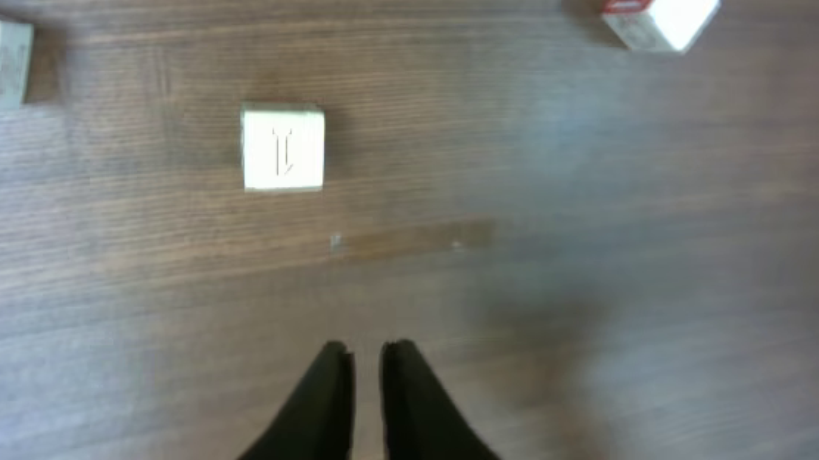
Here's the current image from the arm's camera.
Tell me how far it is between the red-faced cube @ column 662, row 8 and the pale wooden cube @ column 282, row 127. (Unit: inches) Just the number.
6.9
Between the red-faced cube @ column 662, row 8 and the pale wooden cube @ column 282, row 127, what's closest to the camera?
pale wooden cube
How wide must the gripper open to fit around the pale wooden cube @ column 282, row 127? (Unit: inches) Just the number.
1.2
